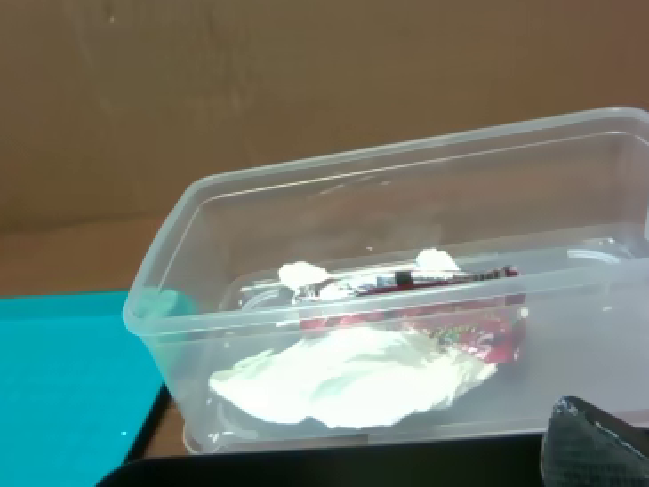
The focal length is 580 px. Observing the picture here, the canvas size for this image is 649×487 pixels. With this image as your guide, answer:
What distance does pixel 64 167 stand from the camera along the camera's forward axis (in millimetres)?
649

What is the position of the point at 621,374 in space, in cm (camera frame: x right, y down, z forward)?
(14.2, 6.2, 29.6)

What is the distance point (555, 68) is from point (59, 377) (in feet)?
1.672

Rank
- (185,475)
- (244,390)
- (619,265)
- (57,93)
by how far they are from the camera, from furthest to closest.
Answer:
(57,93) > (244,390) > (185,475) > (619,265)

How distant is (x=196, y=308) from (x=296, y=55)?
0.294 m

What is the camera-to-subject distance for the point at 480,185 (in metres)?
0.428

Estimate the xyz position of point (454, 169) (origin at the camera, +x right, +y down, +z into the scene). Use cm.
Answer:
(9.1, -5.3, 42.1)

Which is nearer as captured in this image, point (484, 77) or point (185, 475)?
point (185, 475)

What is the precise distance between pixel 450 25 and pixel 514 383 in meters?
0.363

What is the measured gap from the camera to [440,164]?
0.419m

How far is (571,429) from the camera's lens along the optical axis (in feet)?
0.304

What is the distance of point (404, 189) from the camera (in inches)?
16.94

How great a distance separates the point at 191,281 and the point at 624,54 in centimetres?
44.3

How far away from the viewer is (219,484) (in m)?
0.284

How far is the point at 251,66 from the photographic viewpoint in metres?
0.571

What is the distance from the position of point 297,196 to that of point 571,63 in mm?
306

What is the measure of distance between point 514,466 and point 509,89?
1.309 feet

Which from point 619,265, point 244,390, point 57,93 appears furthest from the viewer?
point 57,93

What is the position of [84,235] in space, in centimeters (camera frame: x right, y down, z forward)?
(-28.2, -0.9, 65.1)

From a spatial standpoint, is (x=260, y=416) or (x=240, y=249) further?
(x=240, y=249)

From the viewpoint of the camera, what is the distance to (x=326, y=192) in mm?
432

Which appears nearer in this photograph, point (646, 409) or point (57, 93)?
point (646, 409)

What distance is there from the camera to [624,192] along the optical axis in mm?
412
